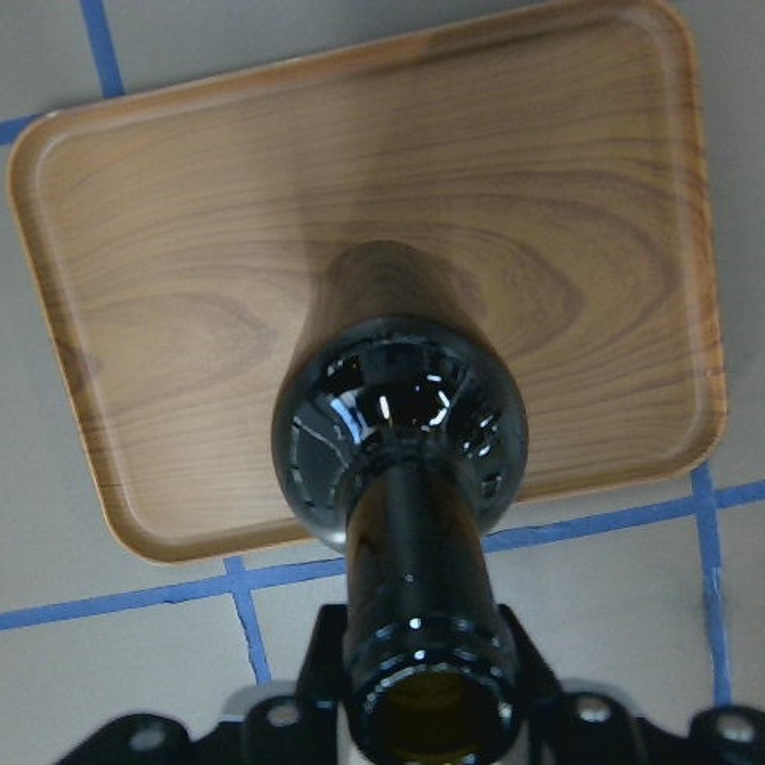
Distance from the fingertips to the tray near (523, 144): 25 centimetres.
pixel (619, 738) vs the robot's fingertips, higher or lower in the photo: Lower.
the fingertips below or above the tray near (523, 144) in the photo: Below.
